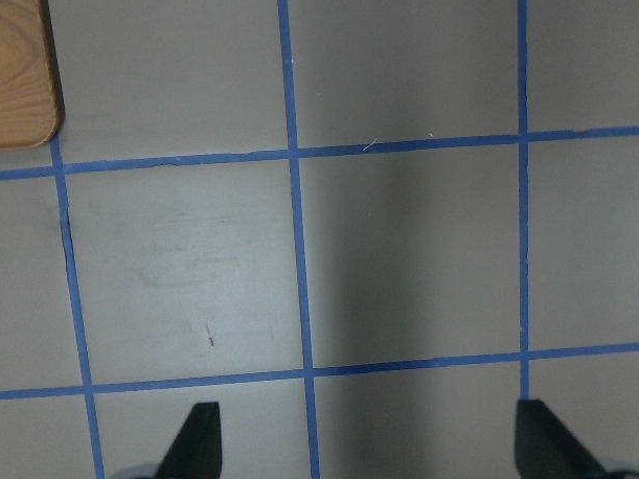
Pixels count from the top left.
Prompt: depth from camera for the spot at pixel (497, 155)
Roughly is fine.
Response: 20 inches

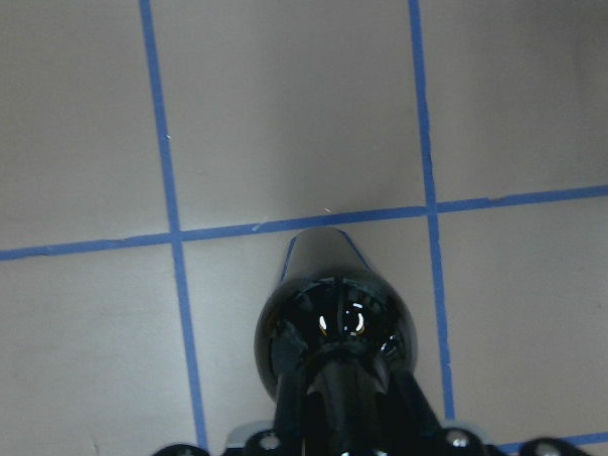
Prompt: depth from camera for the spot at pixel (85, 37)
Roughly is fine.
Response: 17 inches

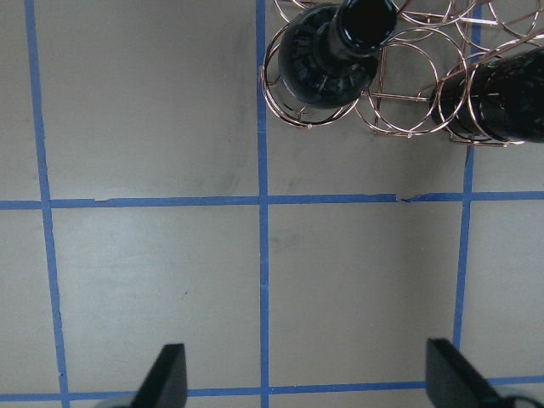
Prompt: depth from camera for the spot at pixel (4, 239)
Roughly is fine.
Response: 17 inches

